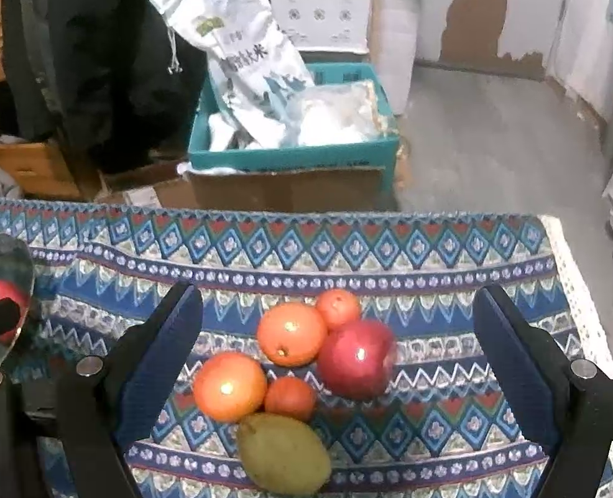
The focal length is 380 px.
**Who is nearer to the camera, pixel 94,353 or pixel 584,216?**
Pixel 94,353.

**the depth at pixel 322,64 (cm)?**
72.1 cm.

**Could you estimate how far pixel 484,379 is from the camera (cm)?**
33.1 cm.

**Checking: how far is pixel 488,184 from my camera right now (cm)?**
103.9 cm.

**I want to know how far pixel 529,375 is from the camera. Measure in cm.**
7.6 cm.

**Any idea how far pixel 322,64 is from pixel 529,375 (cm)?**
76.3 cm.

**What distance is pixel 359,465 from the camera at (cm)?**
29.5 cm.

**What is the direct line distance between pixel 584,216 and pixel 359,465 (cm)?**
105.2 cm.

